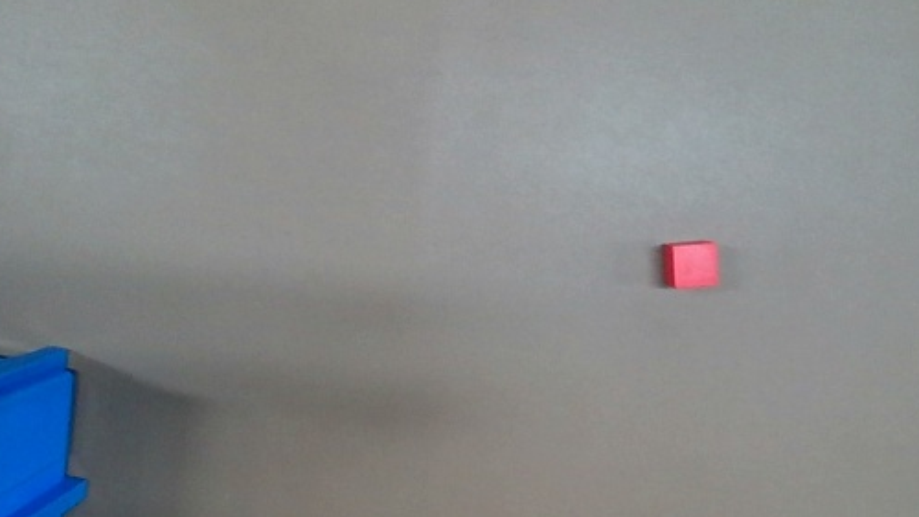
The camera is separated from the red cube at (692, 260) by 57.2 centimeters.
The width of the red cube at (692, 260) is 4.2 centimeters.
